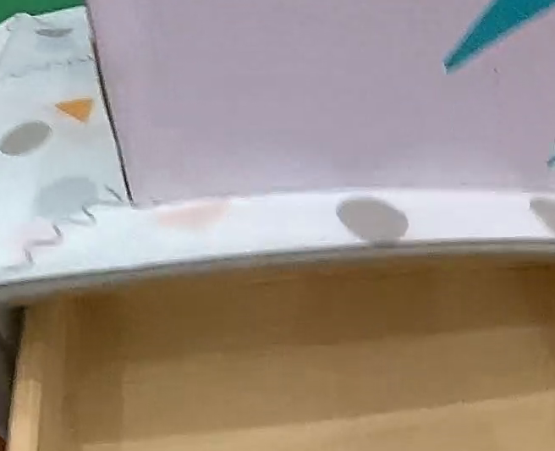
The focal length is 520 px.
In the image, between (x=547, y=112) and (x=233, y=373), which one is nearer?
(x=547, y=112)

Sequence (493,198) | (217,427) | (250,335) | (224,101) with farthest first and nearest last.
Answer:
(250,335) > (217,427) > (493,198) > (224,101)

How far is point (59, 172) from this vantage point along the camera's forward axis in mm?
245

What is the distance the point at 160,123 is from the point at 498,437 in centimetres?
27.1

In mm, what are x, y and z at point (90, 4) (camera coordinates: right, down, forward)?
(-58, -81, 164)

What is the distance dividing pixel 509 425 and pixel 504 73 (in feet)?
0.722

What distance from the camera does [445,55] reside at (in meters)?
0.201

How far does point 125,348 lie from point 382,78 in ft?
0.772

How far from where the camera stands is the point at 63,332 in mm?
280

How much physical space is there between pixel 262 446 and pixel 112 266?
15.2cm

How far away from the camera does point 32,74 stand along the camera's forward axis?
0.334 meters

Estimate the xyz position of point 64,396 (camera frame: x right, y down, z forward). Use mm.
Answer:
(-118, 93, 261)

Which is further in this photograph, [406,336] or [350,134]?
[406,336]

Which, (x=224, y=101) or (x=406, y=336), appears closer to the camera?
(x=224, y=101)

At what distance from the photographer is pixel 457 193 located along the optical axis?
0.801ft

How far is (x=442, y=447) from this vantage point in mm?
290

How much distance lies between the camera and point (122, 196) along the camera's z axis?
22.9cm

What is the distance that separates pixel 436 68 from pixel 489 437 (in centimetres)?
22.4

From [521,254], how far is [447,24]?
0.106 metres

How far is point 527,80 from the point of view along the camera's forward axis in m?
0.213

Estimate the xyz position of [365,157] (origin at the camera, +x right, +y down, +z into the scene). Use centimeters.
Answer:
(3.9, -3.1, 22.8)

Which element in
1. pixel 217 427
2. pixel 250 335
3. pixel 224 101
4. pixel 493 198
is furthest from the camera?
pixel 250 335

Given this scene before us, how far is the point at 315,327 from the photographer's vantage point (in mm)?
350
